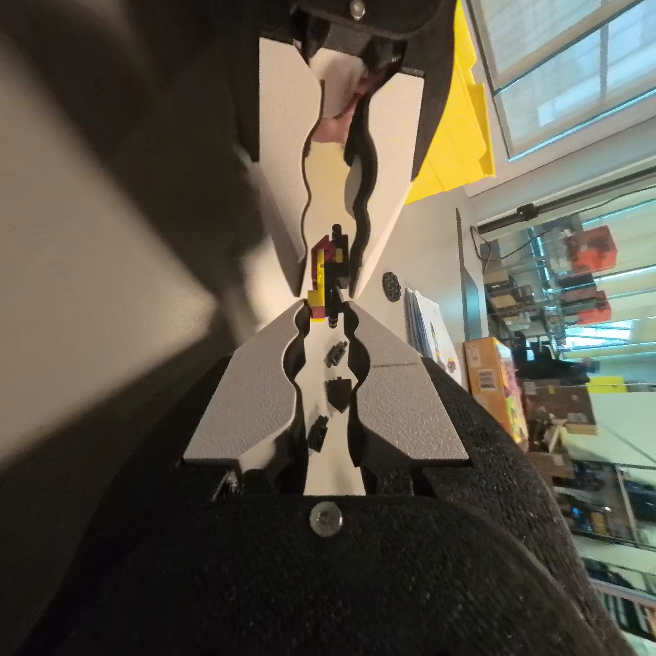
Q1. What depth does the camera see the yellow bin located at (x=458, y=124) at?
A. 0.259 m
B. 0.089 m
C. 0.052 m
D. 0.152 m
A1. A.

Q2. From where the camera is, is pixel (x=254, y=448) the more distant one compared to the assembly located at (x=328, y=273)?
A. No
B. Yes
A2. A.

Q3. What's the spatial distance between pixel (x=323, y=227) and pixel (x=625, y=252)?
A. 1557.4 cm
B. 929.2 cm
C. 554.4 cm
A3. C.

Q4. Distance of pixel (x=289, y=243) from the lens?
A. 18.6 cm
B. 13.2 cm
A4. B.

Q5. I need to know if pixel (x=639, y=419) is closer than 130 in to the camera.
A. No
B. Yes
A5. A.

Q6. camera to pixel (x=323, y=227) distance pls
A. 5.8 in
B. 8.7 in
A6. B.

